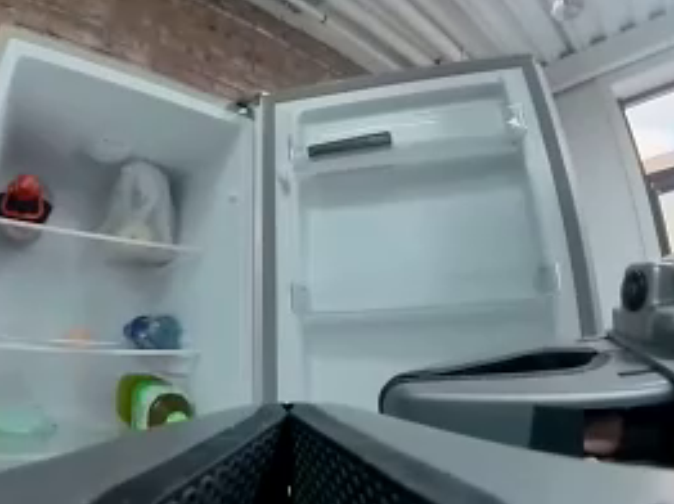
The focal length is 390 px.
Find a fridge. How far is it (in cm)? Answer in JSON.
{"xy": [366, 232], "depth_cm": 56.9}
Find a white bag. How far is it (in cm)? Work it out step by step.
Pixel: (137, 214)
Edges: (137, 237), (146, 163)
Size in the image = sqrt((146 - 137)^2 + (237 - 163)^2) = 75 px
Physical size ≈ 16.3 cm
Distance = focal length * physical size / size in the image = 390 * 16.3 / 75 = 84.8 cm
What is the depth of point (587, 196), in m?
2.418
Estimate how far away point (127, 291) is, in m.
0.920
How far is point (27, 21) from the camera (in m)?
1.023
